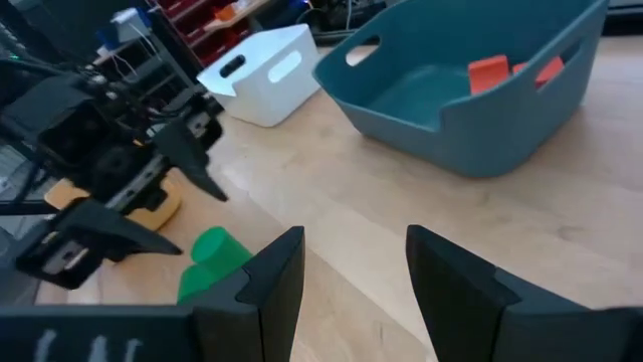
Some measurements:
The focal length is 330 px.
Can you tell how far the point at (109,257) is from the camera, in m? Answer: 0.247 m
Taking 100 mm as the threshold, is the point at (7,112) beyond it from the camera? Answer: yes
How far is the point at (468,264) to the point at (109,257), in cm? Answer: 26.4 cm
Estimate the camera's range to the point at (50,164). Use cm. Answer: 23.1 cm
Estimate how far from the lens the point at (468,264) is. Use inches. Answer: 2.9 in
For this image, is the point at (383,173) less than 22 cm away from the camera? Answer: no
